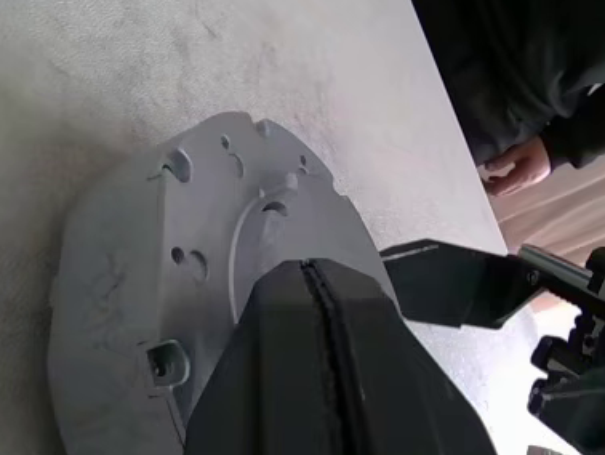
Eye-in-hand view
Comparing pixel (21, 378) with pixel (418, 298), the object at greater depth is pixel (418, 298).
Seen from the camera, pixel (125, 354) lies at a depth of 9.3 cm.
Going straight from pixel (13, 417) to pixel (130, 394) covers 2.3 cm.
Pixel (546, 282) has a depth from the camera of 21.2 cm.
